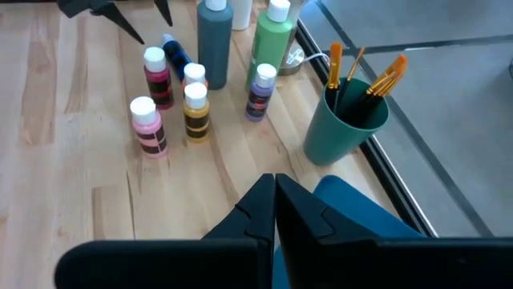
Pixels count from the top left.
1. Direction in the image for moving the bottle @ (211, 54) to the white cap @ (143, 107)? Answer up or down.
down
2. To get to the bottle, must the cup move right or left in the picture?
left
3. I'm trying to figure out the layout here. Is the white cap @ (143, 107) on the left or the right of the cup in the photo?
left
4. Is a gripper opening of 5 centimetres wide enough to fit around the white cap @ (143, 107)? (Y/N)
Y
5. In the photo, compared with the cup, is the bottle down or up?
up
